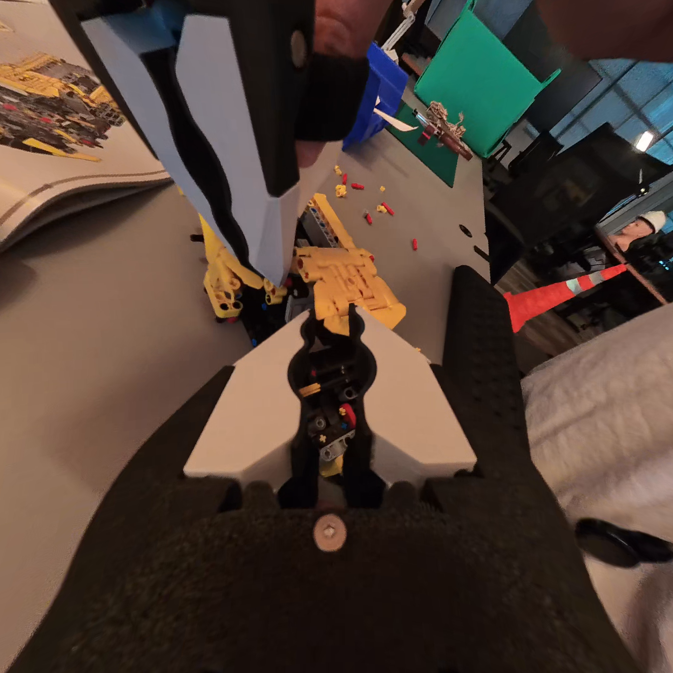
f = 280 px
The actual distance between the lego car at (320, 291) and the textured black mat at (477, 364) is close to 8 inches.
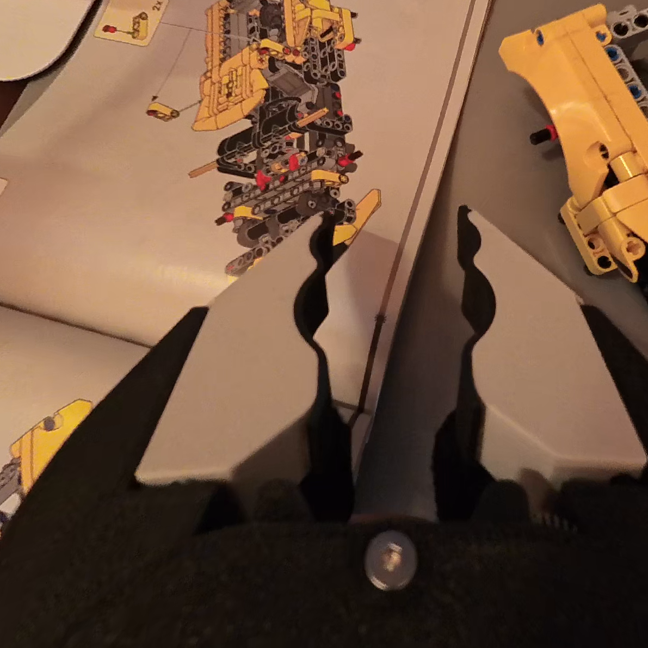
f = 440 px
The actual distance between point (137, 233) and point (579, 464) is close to 7 inches.
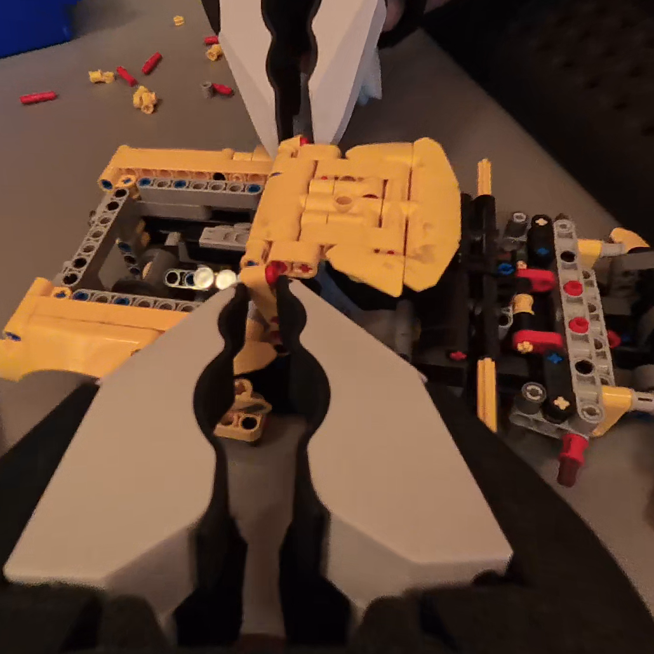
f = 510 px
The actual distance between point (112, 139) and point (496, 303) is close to 10 inches.
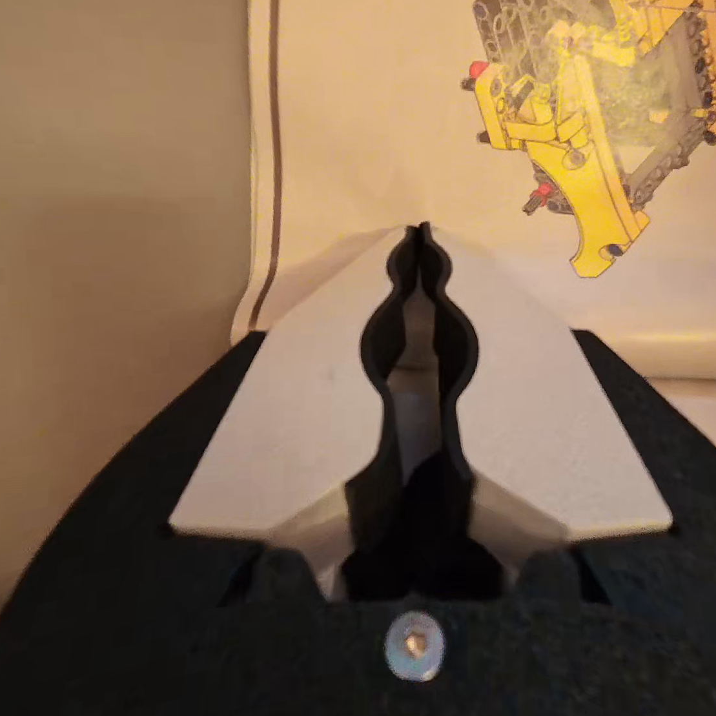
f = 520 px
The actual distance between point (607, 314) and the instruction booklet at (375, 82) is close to 4 inches.
